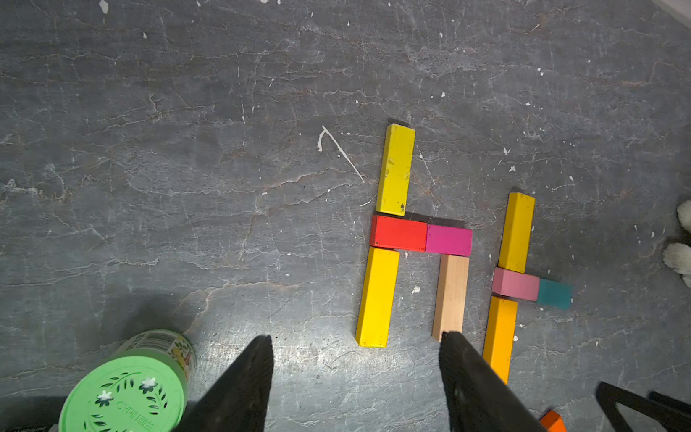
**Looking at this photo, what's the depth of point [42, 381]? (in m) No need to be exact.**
0.23 m

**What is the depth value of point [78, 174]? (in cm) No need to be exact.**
23 cm

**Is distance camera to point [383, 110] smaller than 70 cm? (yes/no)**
yes

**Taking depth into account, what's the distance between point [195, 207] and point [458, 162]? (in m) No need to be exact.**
0.28 m

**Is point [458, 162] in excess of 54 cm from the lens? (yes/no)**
no

